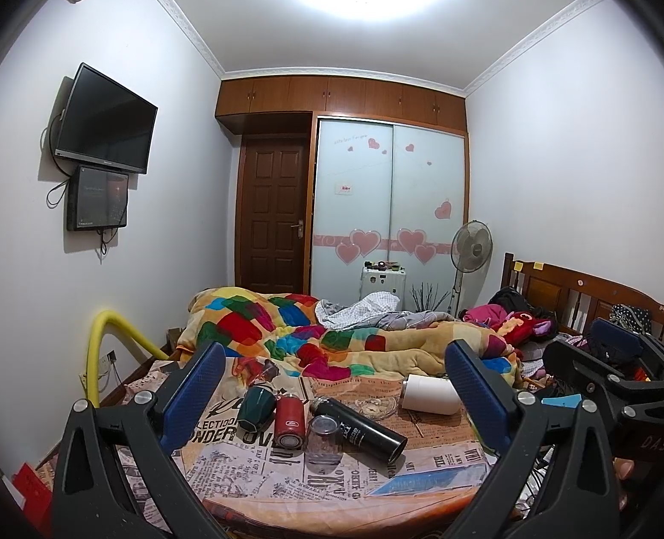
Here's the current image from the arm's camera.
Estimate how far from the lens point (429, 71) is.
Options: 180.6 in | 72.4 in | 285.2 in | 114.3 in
72.4 in
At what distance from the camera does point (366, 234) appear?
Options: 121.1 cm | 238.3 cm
238.3 cm
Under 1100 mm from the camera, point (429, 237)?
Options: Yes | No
No
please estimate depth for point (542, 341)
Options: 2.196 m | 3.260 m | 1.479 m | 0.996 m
0.996 m
